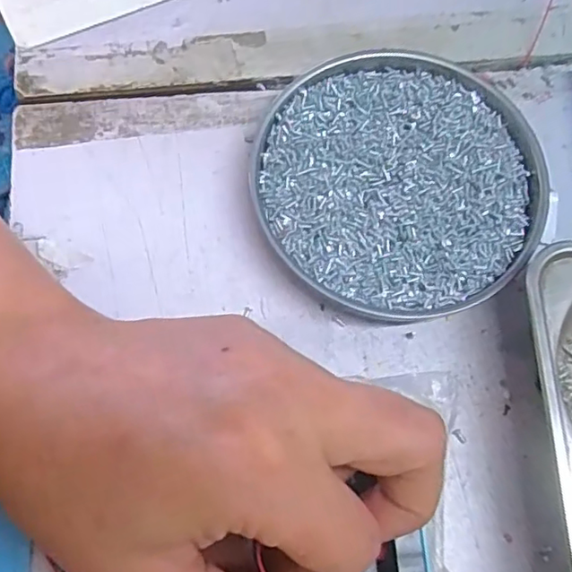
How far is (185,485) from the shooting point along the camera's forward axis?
0.456 ft

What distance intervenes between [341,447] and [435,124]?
0.625ft

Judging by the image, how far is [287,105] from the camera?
0.29m

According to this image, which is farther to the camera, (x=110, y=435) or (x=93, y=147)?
(x=93, y=147)

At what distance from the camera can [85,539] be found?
0.477ft

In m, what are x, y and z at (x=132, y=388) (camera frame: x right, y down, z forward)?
(-0.040, 0.027, 0.153)

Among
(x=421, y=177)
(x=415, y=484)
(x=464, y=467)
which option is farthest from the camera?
(x=421, y=177)

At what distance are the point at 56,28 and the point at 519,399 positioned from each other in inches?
11.94

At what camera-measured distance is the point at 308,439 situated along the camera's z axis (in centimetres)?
15.1

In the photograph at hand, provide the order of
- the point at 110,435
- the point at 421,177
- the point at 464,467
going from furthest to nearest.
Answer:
the point at 421,177 > the point at 464,467 > the point at 110,435

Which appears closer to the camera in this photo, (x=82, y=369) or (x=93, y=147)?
(x=82, y=369)

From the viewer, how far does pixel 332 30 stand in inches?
12.67

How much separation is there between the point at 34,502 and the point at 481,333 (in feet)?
0.67

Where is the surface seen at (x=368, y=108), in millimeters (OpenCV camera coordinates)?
(42, -89, 294)

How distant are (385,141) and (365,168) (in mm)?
18

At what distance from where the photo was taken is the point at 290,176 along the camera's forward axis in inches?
11.16

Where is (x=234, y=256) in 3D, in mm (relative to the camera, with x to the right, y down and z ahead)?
(-25, -14, 288)

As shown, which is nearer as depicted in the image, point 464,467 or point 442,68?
point 464,467

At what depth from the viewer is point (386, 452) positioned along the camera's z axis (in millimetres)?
160

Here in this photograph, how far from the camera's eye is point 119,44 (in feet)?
1.03

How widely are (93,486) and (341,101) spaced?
0.722 feet

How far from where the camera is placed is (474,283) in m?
0.26
